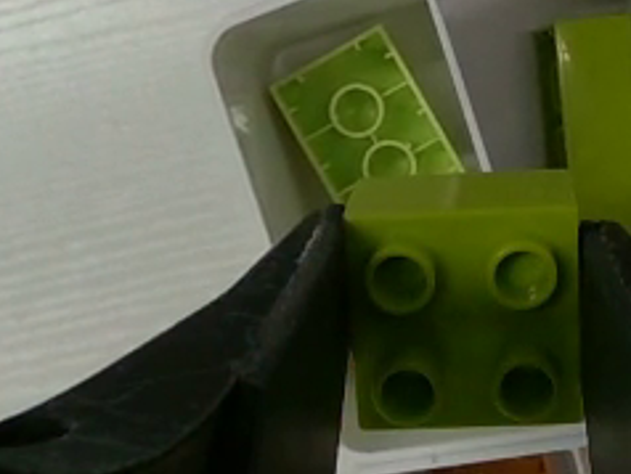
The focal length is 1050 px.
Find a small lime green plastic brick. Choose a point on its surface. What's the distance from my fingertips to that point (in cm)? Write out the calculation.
Where the fingertips would meet: at (463, 240), depth ≈ 14.9 cm
Small lime green plastic brick: at (462, 263), depth ≈ 13.7 cm
Forward = object depth - fingertip depth = 13.7 - 14.9 = -1.2 cm
Right of the fingertips ≈ 0.0 cm
Down from the fingertips ≈ 0.2 cm
Distance = sqrt(forward^2 + right^2 + down^2) = sqrt((-1.2)^2 + 0.0^2 + 0.2^2) = 1.2 cm
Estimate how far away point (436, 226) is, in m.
0.137
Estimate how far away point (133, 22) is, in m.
0.278
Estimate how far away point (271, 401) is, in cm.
9.2
